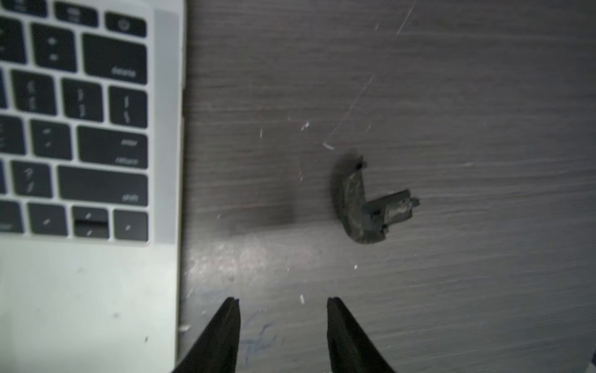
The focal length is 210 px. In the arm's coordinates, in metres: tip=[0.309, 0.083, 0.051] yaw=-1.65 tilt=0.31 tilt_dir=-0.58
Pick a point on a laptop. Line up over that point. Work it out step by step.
Laptop: pixel (92, 57)
Going straight down, the gripper lands at: (278, 259)
Error right in the picture ≈ -0.086 m
Error up in the picture ≈ 0.103 m
Picture right, in the arm's axes = (cos(yaw), sin(yaw)) = (cos(-1.65), sin(-1.65)) = (-0.079, -0.997)
Picture up, in the arm's axes = (-sin(yaw), cos(yaw)) = (0.997, -0.079)
Move = error right · picture right + error up · picture up = -0.086 · (-0.079, -0.997) + 0.103 · (0.997, -0.079) = (0.109, 0.078) m
Goal = tip + move = (0.309, 0.083) + (0.109, 0.078) = (0.418, 0.161) m
Length of the move = √(0.109² + 0.078²) = 0.134 m
Lined up already (within 0.02 m)? 0.134 ≥ 0.02, so no
